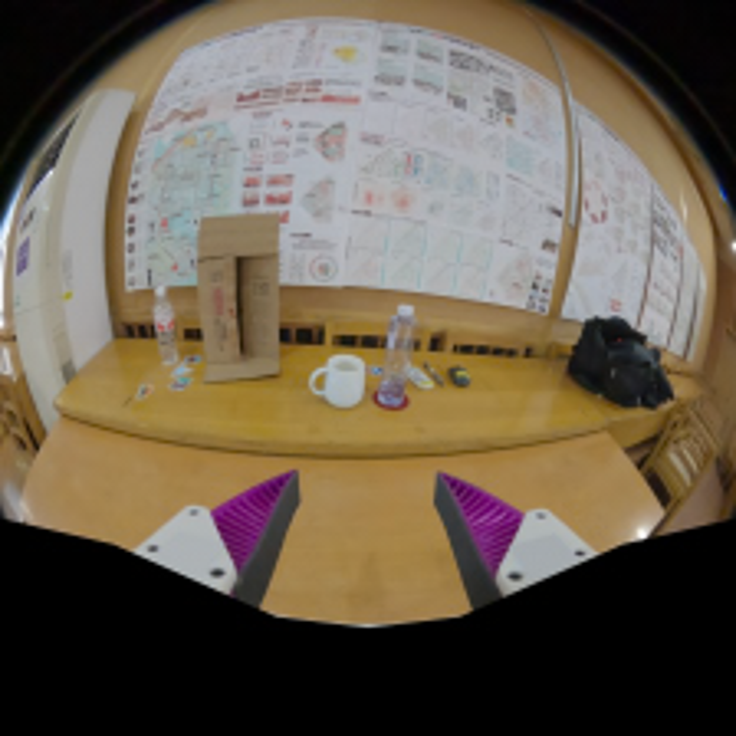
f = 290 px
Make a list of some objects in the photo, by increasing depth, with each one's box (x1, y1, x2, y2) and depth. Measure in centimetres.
- white mug: [309, 355, 365, 407], 60.2 cm
- clear plastic bottle: [378, 306, 414, 407], 61.7 cm
- clear plastic bottle: [154, 286, 177, 365], 62.5 cm
- cardboard box: [197, 214, 279, 381], 67.1 cm
- small black object: [447, 365, 470, 388], 79.7 cm
- wooden chair: [325, 319, 430, 352], 93.5 cm
- wooden chair: [444, 329, 532, 358], 100.5 cm

